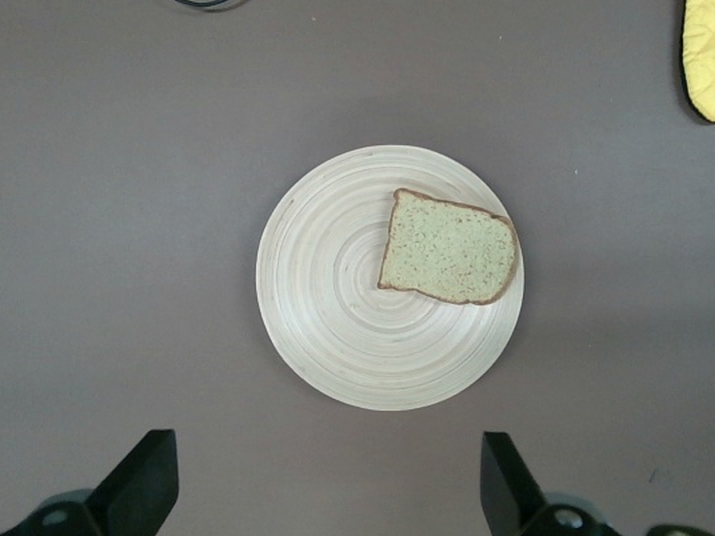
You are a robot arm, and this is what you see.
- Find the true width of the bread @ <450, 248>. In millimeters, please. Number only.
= 142
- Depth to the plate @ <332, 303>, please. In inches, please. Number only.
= 24
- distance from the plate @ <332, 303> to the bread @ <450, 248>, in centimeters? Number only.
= 15
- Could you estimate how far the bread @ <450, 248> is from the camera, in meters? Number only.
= 0.57
